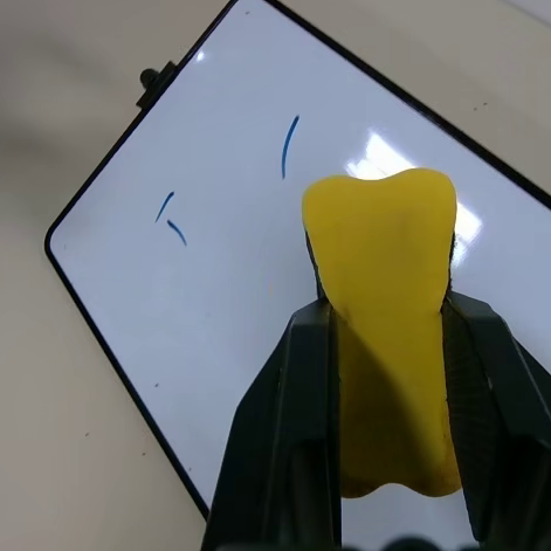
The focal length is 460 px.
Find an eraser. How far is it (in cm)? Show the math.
Position in the image: (383, 329)
Edge pixels: (378, 179), (384, 483)
Span in pixels = √((384 - 378)² + (483 - 179)²) = 304 px
Real span ≈ 6.3 cm
Distance from the camera = focal length × real span / span in pixels = 460 × 6.3 / 304 = 9.5 cm
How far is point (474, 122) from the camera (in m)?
0.217
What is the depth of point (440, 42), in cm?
23.6
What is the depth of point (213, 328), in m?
0.231
